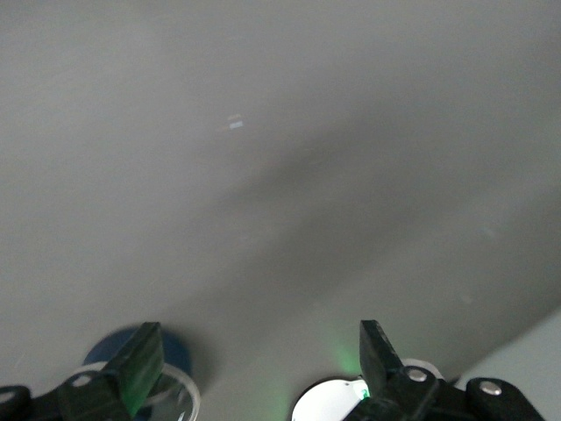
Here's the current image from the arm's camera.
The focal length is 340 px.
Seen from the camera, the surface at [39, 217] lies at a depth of 419 mm.
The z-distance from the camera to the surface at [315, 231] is 541 mm.
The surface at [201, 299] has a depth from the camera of 523 mm.
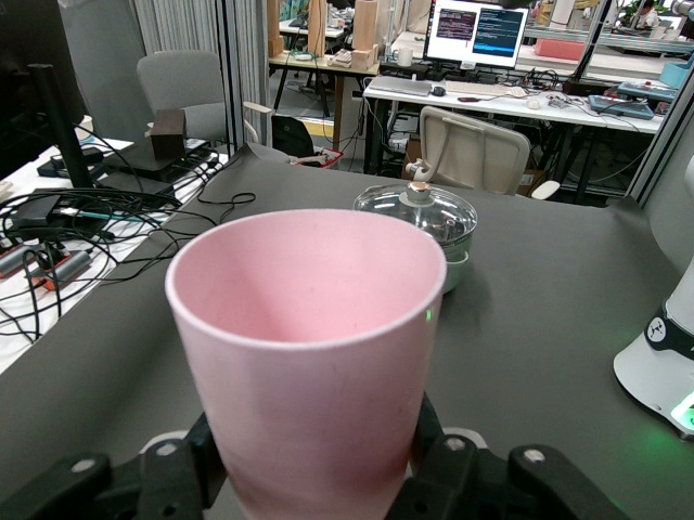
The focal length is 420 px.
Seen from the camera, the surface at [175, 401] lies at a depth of 595 mm.
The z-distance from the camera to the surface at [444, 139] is 1545 mm.
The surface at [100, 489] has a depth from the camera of 103 mm.
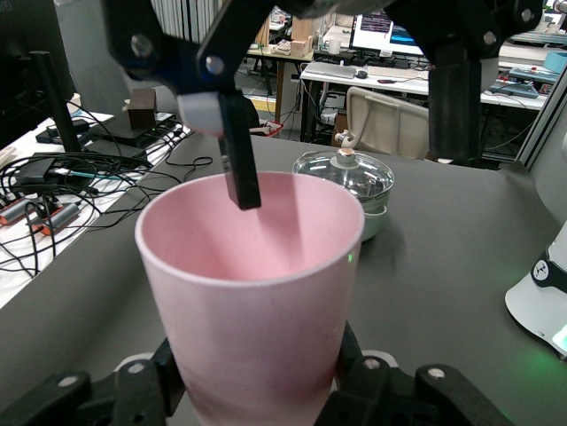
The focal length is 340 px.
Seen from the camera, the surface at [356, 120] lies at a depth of 1624 mm.
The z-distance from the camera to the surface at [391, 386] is 105 mm.
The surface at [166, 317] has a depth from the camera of 98 mm.
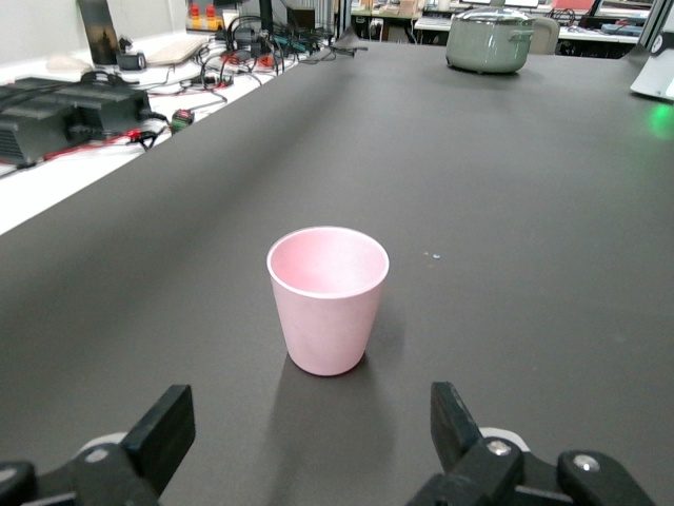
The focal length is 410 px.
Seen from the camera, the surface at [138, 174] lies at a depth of 544 mm.
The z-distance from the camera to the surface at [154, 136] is 643 mm.
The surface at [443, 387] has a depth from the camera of 144 mm.
